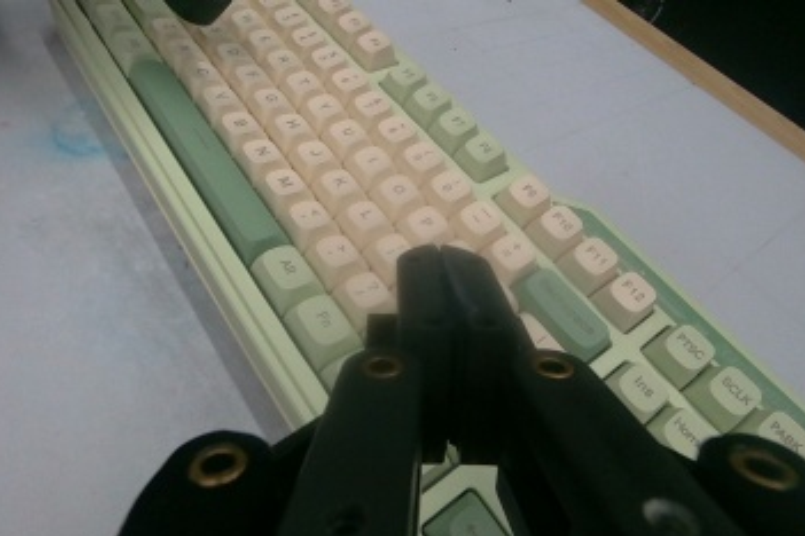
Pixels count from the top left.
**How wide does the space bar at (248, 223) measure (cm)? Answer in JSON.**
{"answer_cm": 1.7}

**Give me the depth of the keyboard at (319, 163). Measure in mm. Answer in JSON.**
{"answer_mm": 201}

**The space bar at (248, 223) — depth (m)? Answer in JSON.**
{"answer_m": 0.179}

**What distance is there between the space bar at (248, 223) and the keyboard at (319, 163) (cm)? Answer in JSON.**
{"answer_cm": 4.1}

